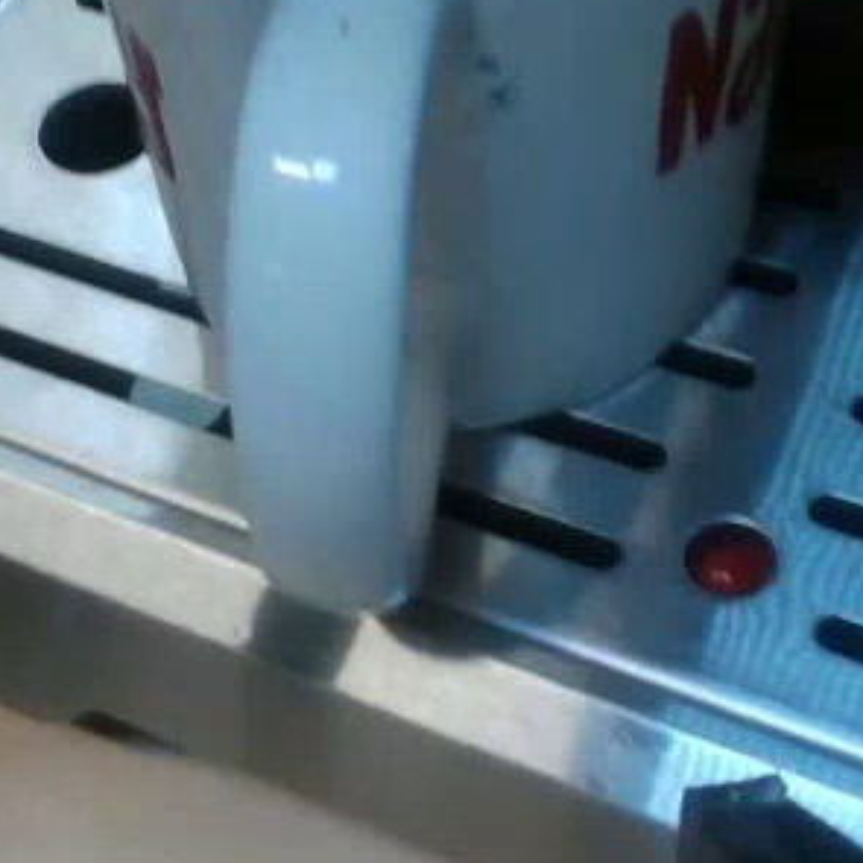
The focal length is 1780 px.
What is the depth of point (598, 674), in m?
0.22
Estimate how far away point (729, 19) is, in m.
0.19
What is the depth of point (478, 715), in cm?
21.9
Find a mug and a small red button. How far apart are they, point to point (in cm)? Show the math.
Mug: pixel (451, 59), depth: about 16.7 cm
Small red button: pixel (729, 551), depth: about 22.3 cm
Gap across the image: about 6.2 cm
Depth gap = 22.3 - 16.7 = 5.6 cm
Total distance = sqrt(gap across the image^2 + depth gap^2) = sqrt(6.2^2 + 5.6^2) = 8.4 cm
